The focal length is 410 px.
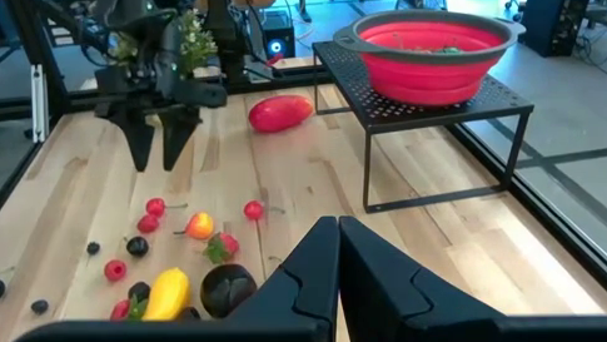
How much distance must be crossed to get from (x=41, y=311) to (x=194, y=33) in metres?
0.493

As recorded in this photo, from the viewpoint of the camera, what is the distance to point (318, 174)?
62.9cm

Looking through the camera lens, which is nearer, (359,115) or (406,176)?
(359,115)

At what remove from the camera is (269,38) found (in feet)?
8.001

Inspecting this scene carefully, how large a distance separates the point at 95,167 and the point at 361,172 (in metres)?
0.434

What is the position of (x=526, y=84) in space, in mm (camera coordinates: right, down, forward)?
(1517, -587, 2749)

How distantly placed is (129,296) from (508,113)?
1.592 feet

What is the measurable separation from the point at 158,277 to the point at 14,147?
0.527 m

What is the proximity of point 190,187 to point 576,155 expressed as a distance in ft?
6.946

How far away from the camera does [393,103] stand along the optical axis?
1.673ft

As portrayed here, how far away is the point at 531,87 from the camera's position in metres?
2.709

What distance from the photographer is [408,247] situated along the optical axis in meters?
0.493

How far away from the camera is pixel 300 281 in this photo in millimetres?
69

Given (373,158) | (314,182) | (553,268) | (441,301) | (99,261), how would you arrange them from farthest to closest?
1. (373,158)
2. (314,182)
3. (99,261)
4. (553,268)
5. (441,301)

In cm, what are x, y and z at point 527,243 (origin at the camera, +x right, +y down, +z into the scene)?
(27.2, 8.8, 49.0)

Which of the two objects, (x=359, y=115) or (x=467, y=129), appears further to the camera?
(x=467, y=129)

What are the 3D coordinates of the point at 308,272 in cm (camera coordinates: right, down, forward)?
(0.1, 1.8, 7.3)

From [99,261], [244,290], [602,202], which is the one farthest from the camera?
[602,202]

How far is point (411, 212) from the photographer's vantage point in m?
0.548

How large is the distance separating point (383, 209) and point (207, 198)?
250 millimetres

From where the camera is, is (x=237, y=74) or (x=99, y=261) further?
(x=237, y=74)

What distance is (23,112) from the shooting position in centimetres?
83.2

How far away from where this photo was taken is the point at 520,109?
49.6 cm
